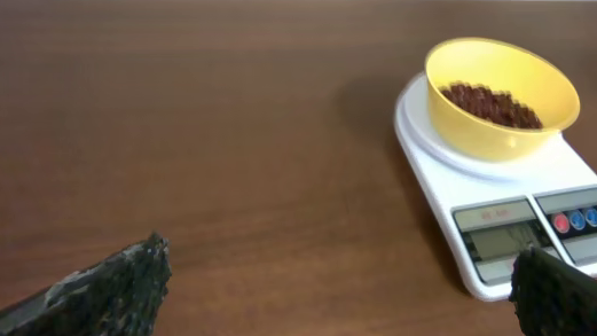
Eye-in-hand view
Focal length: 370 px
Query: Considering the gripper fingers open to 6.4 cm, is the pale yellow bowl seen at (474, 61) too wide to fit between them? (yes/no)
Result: yes
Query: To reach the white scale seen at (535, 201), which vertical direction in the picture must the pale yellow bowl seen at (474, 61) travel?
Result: down
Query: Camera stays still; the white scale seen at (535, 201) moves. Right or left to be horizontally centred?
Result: left
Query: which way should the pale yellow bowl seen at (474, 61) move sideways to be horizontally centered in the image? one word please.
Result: left
